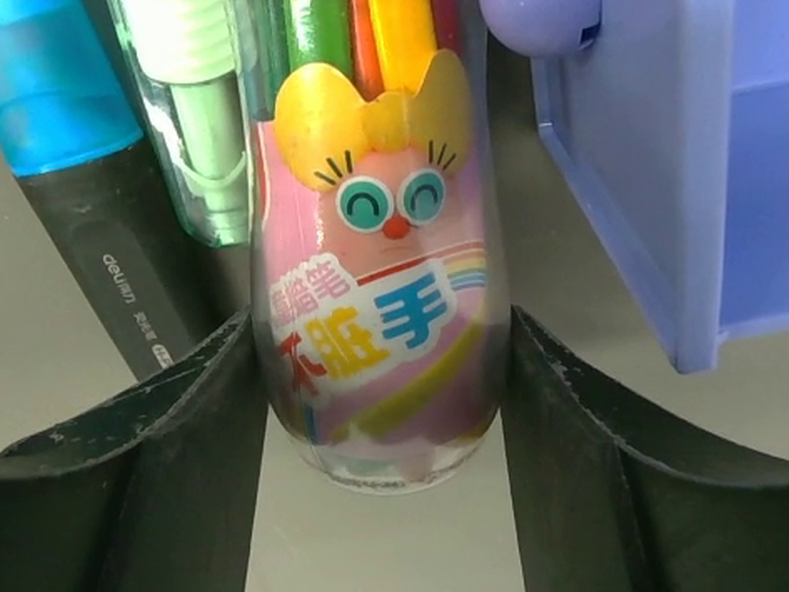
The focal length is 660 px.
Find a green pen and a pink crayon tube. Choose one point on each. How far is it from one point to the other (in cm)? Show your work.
Green pen: pixel (179, 82), depth: about 12.0 cm
Pink crayon tube: pixel (379, 282), depth: about 10.7 cm
Offset in the image plane: about 5.2 cm
Depth offset = 12.0 - 10.7 = 1.3 cm
Straight-line distance = sqrt(offset in the image plane^2 + depth offset^2) = sqrt(5.2^2 + 1.3^2) = 5.4 cm
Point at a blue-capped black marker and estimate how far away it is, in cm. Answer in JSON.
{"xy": [70, 182], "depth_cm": 12.5}
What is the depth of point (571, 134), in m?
0.117
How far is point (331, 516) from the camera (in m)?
0.189
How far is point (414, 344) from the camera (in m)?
0.111
